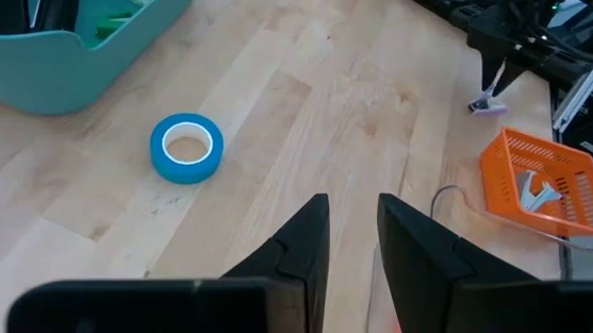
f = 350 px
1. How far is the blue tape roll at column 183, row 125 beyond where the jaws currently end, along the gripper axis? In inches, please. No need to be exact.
8 in
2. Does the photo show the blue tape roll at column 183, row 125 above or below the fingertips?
above
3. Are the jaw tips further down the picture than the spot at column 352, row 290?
no
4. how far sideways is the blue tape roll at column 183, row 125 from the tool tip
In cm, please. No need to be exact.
left: 14 cm
